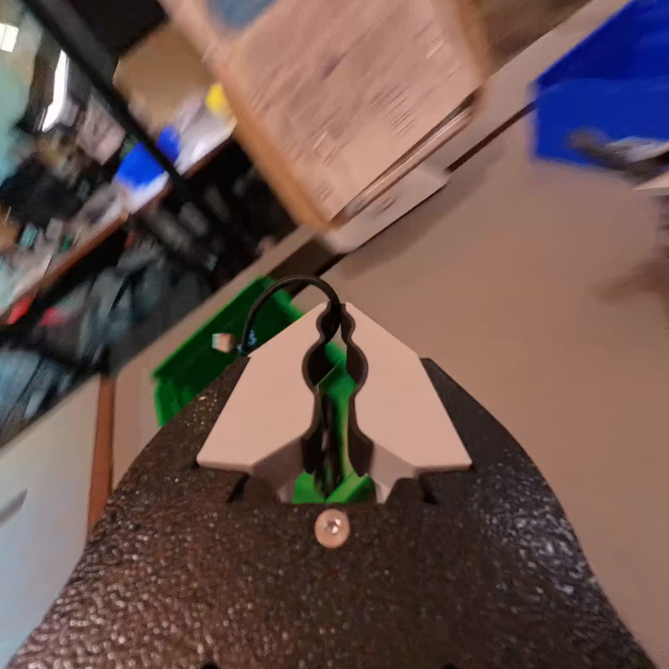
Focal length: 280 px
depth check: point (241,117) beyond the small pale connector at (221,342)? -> Yes.
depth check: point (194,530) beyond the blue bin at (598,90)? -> No.
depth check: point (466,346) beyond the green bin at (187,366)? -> No.
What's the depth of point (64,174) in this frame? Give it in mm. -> 1963 mm.
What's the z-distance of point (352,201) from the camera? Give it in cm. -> 39.3 cm.
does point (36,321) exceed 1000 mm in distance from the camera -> Yes.
